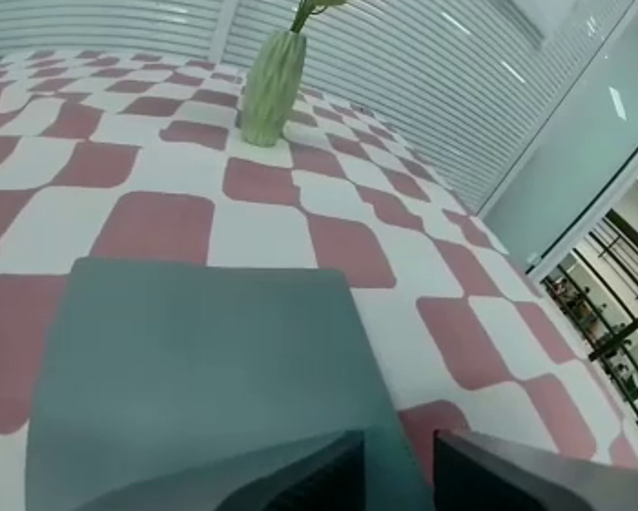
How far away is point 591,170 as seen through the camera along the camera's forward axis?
1.05 metres

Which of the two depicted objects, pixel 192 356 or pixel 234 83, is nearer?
pixel 192 356

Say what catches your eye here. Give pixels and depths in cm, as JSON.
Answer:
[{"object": "flat grey-teal notebook", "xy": [192, 353], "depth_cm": 12.4}]

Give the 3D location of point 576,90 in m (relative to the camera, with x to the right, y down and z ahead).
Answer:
(0.914, -0.690, 0.685)

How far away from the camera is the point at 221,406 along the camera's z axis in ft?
0.36

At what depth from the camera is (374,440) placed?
0.347ft

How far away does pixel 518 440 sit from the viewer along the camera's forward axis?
0.12 meters

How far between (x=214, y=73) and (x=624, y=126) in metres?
1.83

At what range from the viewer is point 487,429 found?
0.406 feet

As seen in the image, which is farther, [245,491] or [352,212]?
[352,212]

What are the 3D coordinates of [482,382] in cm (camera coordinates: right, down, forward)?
(10.9, 8.7, 15.2)

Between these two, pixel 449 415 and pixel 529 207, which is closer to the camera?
pixel 449 415

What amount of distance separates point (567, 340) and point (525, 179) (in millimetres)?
1233

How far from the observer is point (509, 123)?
807 mm

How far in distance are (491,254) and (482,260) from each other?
40mm

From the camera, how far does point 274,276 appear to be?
0.537ft

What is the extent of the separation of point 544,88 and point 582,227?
3.885 ft

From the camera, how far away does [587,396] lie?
0.527 ft
